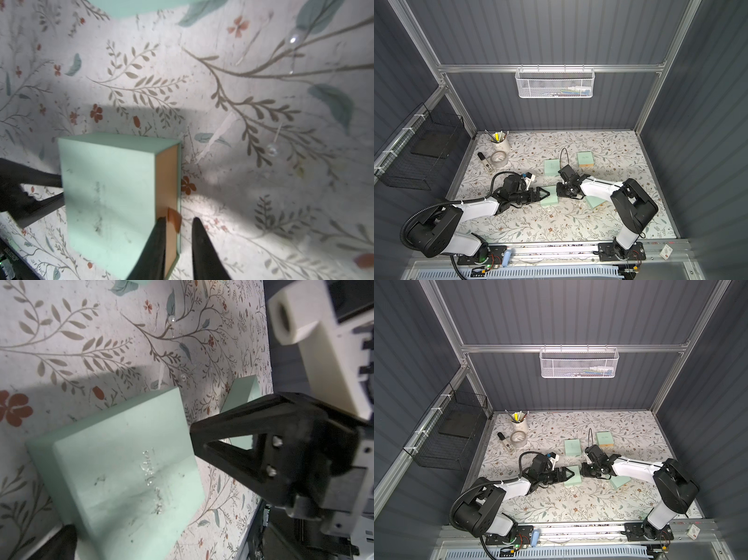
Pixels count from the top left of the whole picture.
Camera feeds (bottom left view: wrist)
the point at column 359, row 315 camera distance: 108 millimeters.
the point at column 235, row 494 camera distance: 321 millimeters.
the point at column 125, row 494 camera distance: 92 millimeters.
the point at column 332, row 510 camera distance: 113 millimeters.
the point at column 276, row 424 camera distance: 125 millimeters.
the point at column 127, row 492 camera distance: 93 millimeters.
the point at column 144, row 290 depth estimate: 167 millimeters.
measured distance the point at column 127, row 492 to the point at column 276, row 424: 97 millimeters.
